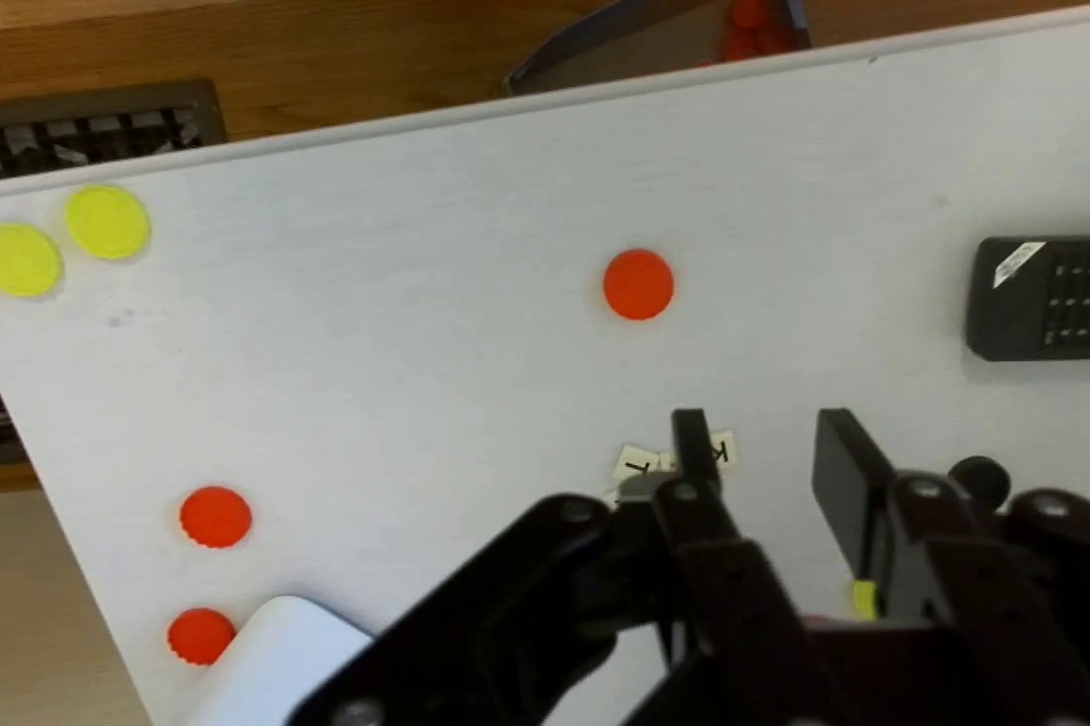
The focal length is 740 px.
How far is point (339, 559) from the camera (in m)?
0.386
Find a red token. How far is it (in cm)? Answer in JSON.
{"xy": [635, 280], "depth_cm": 33.9}
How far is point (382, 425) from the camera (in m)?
0.361
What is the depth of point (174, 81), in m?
0.890
